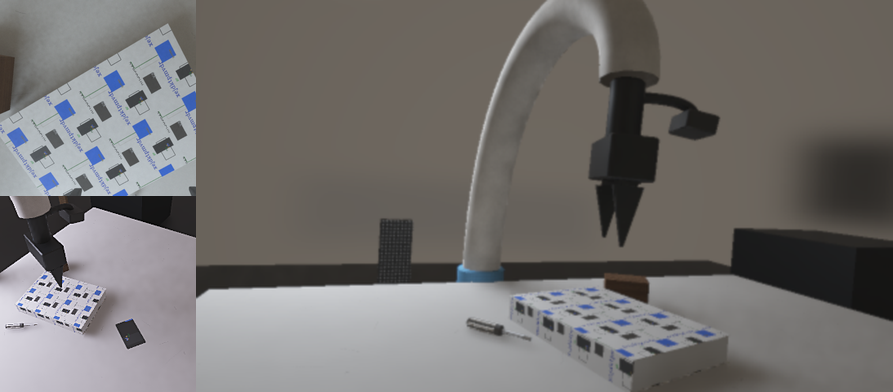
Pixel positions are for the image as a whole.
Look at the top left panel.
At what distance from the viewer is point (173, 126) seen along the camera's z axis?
23.2 centimetres

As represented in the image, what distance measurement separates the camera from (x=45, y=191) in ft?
0.860

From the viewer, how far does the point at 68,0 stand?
252 millimetres

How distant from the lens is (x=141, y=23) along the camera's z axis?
247 mm

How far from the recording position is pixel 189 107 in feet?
0.742

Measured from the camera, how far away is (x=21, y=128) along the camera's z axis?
0.822 feet

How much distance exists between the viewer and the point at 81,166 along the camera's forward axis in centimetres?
25.2

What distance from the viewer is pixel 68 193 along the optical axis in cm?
26.0

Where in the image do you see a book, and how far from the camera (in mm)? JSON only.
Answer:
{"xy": [116, 123], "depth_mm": 238}

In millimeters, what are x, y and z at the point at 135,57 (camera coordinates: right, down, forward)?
(43, -46, 223)

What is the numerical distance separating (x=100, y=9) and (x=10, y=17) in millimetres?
111

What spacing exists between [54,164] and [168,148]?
0.141m

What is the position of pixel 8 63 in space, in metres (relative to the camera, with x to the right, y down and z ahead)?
(-0.107, -0.042, 0.259)
